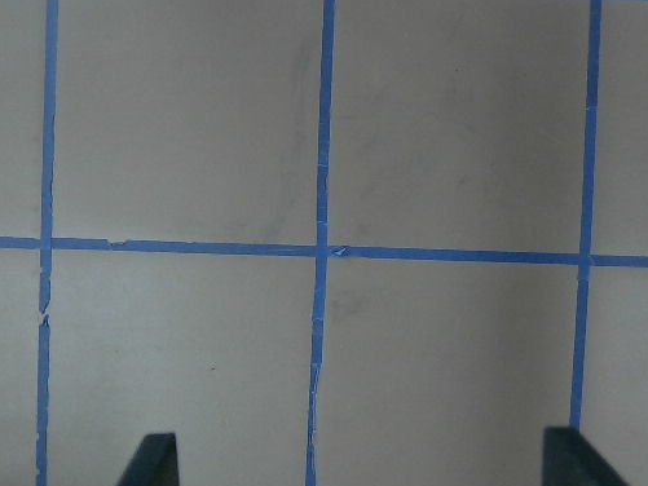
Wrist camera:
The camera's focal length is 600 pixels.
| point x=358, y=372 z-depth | 53.6 centimetres. |
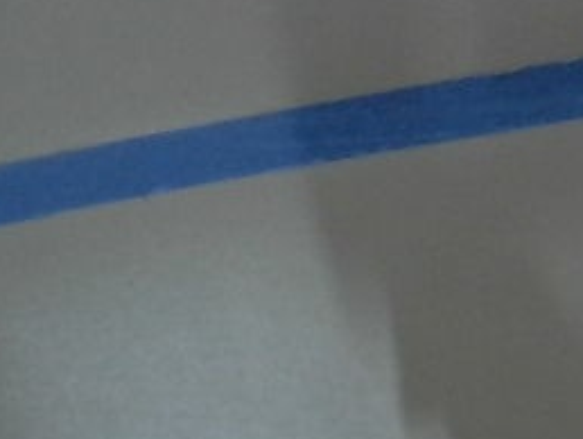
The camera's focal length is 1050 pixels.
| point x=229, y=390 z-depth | 17.9 centimetres. |
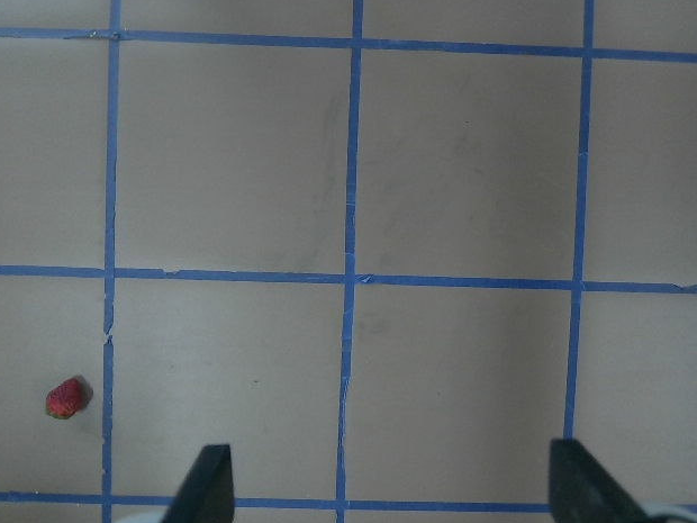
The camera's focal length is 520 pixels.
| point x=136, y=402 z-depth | 52.8 centimetres. |
